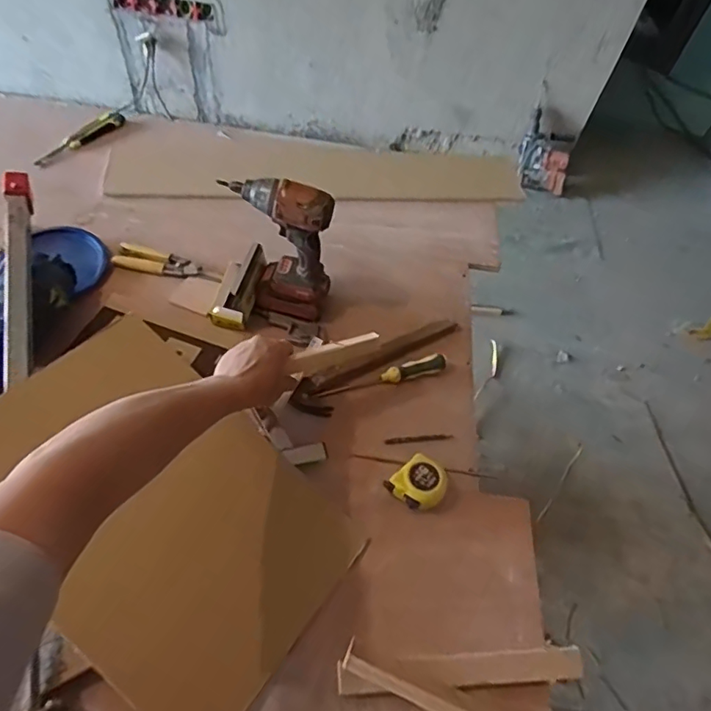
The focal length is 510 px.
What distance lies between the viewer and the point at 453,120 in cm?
224.0

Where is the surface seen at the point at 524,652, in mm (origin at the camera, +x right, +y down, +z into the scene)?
(205, 361, 619)

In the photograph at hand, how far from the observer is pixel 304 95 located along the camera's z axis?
225.5 centimetres

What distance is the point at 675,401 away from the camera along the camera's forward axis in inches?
68.28

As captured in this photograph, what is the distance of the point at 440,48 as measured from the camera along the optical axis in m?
2.03

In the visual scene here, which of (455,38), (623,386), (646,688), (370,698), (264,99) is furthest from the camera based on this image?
(264,99)

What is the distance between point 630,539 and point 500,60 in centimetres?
181.5

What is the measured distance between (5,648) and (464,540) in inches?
21.98

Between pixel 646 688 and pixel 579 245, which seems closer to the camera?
pixel 646 688

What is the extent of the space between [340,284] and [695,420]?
1.40m

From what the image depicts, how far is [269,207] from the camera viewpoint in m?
0.72

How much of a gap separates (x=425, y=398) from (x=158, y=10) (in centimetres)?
205.7

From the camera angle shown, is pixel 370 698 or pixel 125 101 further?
pixel 125 101

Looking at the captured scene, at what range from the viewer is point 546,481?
4.963 ft

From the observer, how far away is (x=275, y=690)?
0.58m

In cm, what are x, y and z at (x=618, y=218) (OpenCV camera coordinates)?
(116.5, -60.7, 226.1)

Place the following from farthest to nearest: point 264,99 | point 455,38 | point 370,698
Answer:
point 264,99 > point 455,38 > point 370,698

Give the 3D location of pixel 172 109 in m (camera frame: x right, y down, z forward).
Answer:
(-0.808, -1.083, 2.268)

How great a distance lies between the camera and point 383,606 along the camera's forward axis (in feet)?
2.15

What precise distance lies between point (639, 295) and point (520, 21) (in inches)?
45.23

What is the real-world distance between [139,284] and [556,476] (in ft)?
4.18

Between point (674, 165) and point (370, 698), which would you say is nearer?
point (370, 698)

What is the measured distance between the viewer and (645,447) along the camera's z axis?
1.60m
